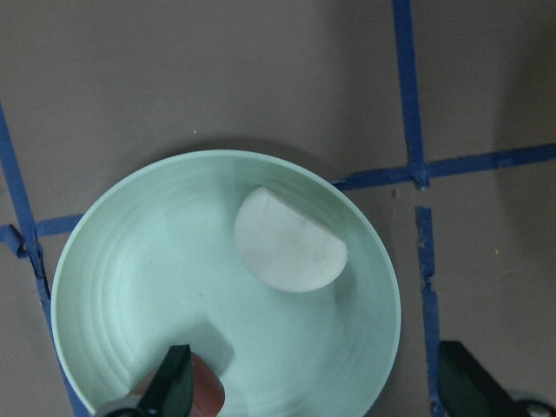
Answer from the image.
(1) What's the straight distance from the spot at (348, 262) over to the spot at (172, 36)?
A. 33.6 cm
B. 23.5 cm
C. 48.0 cm
D. 16.5 cm
Solution: D
(2) How far does the spot at (306, 114) sit from the spot at (23, 310)?
A. 21.7 cm
B. 44.3 cm
Solution: A
(3) Tell me if the spot at (172, 36) is beyond 10 cm from the camera.
A. No
B. Yes
Solution: B
(4) Quick one: depth of the spot at (23, 310)?
A. 25.7 cm
B. 47.1 cm
Solution: A
